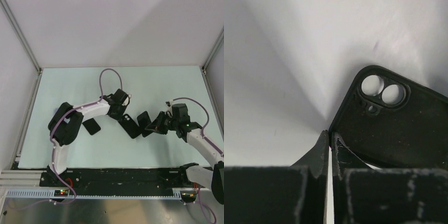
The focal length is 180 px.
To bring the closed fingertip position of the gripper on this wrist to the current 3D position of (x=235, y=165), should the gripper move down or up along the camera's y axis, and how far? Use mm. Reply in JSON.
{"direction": "down", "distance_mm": 31}

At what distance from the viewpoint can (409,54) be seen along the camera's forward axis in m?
0.126

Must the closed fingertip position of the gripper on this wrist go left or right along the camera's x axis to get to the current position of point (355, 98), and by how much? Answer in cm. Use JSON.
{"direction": "right", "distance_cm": 1.8}

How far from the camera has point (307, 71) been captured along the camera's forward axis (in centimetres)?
13.0

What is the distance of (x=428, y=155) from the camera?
0.517 feet

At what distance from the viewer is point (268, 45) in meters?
0.123

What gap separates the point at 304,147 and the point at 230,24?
103 mm

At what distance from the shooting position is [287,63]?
0.420 feet

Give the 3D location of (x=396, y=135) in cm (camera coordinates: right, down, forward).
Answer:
(4.9, 1.8, 14.8)

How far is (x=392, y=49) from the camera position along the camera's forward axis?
0.126 m

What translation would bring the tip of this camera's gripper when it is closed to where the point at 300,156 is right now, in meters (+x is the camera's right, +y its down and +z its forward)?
(-0.027, 0.023, 0.009)

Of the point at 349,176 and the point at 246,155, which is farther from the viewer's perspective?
the point at 246,155

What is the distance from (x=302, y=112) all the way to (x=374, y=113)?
55 millimetres

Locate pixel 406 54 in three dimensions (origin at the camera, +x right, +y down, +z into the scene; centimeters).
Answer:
(4.9, -4.0, 12.6)

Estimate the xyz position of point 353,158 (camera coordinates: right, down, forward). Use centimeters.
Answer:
(0.9, 2.2, 9.0)

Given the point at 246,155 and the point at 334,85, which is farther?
the point at 246,155

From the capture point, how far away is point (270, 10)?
0.376ft

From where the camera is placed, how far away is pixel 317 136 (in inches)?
5.93

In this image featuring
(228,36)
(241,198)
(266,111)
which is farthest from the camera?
(266,111)

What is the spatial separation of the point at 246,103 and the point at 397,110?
0.380 feet

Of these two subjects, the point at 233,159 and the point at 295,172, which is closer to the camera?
the point at 295,172

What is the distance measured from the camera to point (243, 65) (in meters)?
0.128

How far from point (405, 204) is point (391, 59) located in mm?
114

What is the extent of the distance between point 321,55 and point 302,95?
0.033 metres

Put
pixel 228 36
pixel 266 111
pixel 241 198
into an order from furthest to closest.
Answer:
pixel 266 111 → pixel 228 36 → pixel 241 198

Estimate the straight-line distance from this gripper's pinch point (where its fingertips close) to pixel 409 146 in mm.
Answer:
66

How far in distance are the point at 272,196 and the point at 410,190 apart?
24mm
